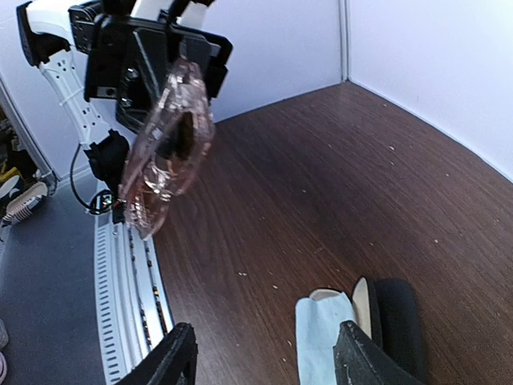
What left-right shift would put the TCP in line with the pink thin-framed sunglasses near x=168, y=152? 0.042 meters left
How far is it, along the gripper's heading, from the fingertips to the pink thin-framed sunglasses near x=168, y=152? 0.047 meters
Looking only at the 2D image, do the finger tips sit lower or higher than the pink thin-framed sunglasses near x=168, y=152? lower
